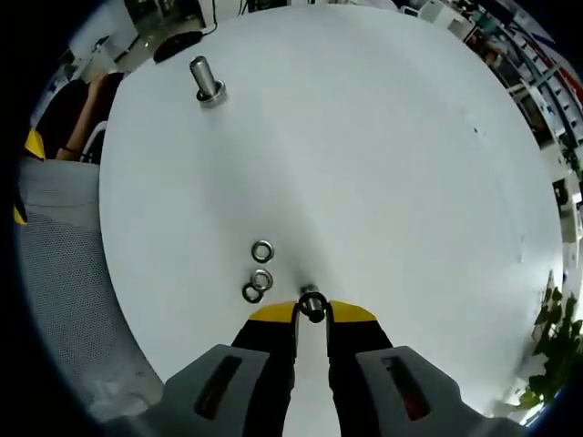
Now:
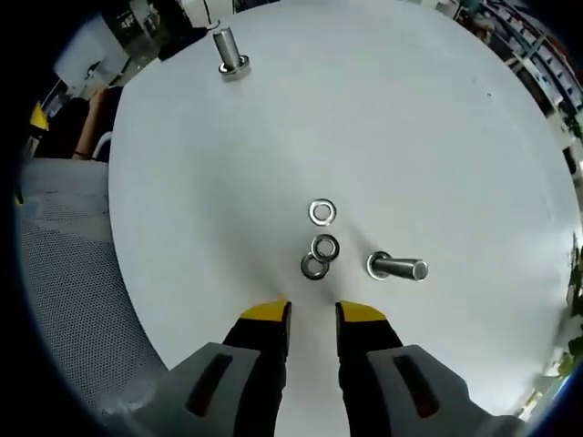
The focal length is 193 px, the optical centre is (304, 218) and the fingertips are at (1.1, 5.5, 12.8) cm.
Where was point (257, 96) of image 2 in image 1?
[231, 124]
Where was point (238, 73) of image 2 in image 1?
[214, 101]
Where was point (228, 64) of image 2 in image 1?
[204, 91]
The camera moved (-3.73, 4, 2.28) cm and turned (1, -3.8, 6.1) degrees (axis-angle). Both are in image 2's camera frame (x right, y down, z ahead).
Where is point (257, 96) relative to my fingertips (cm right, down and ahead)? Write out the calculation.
Same point in image 1: (231, 124)
Lens distortion: too large to triangulate
Estimated depth: about 15.6 cm
Right of the camera: about -4.6 cm
Down from the camera: about -11.9 cm
Offset = (right, down, depth) - fingertips = (-4.6, -11.9, 15.6) - (1.1, 5.5, 12.8) = (-5.7, -17.4, 2.8) cm
Between the fingers? no
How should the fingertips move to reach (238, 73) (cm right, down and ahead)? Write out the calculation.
Same point in image 1: (214, 101)
Lens distortion: too large to triangulate
Estimated depth: about 15.7 cm
Right of the camera: about -7.3 cm
Down from the camera: about -16.0 cm
Offset = (right, down, depth) - fingertips = (-7.3, -16.0, 15.7) - (1.1, 5.5, 12.8) = (-8.4, -21.5, 2.9) cm
Between the fingers? no
